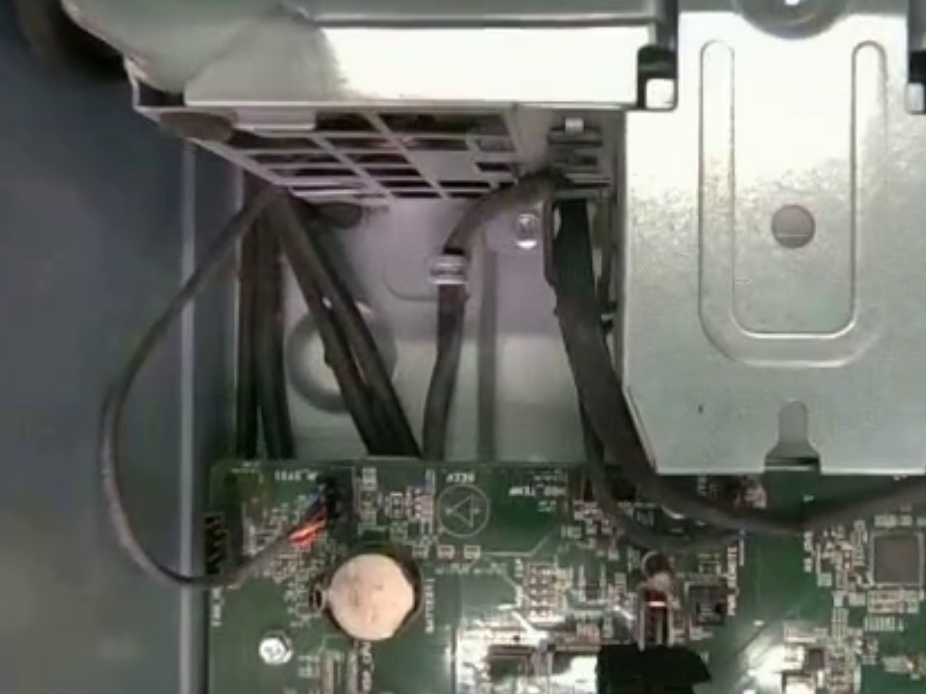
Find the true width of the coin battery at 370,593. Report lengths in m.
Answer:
0.020 m
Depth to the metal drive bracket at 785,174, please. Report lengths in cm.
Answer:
12.8 cm
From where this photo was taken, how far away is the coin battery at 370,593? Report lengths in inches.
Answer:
8.0 in
